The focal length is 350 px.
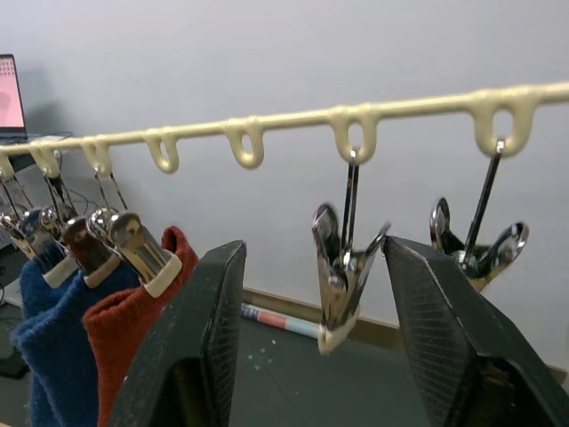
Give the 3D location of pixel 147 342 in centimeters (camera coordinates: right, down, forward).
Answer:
(-2.6, 2.5, 6.6)

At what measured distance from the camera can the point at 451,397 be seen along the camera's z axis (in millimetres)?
66

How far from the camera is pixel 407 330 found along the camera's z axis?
3.46 inches

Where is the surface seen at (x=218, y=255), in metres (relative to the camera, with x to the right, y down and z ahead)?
(-0.017, 0.012, 0.089)

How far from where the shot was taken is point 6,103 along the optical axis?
3.061ft

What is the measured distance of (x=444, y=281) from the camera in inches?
2.86

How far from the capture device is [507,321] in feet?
0.215

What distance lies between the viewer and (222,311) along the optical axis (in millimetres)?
72

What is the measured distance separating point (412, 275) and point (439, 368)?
2.3 centimetres

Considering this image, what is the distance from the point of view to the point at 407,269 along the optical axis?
89 millimetres

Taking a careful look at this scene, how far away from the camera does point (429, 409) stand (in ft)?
0.241

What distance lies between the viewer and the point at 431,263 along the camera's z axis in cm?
7.8

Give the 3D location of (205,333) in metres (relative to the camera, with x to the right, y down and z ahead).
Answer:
(-0.014, 0.022, 0.064)
